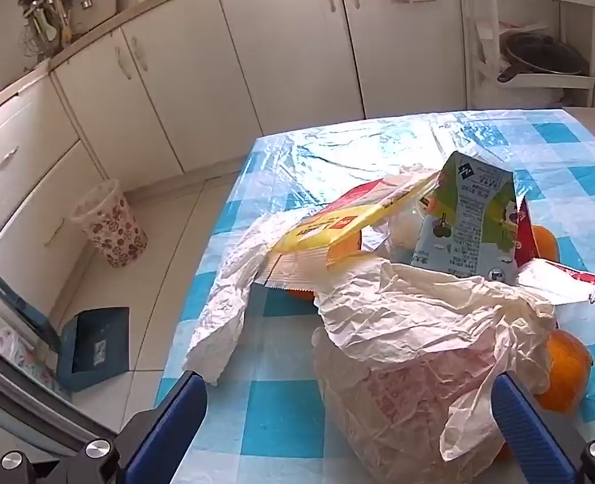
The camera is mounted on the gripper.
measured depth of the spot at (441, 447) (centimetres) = 11.8
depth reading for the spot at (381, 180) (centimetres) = 25.9
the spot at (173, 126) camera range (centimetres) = 124.2
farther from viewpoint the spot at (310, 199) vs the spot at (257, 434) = spot at (310, 199)
